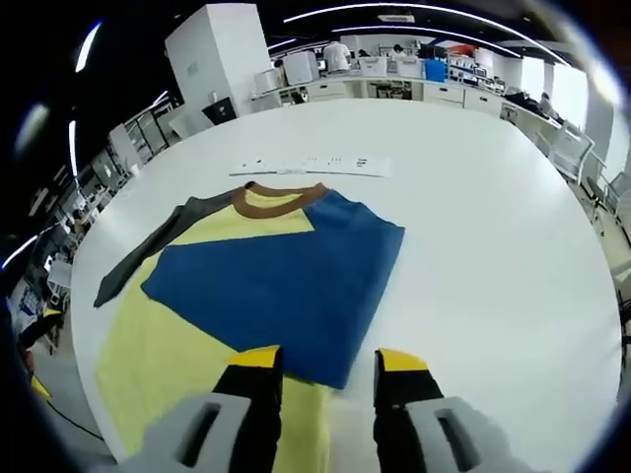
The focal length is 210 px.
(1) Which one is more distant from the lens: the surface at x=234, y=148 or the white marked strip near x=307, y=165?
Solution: surface at x=234, y=148
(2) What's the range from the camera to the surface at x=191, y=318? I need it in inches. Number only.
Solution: 6.5
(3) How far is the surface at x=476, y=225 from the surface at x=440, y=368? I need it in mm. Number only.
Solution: 157
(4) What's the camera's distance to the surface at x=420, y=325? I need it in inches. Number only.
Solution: 5.4
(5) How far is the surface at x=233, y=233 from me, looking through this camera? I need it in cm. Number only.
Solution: 23.3
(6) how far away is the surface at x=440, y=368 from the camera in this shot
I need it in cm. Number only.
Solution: 11.3
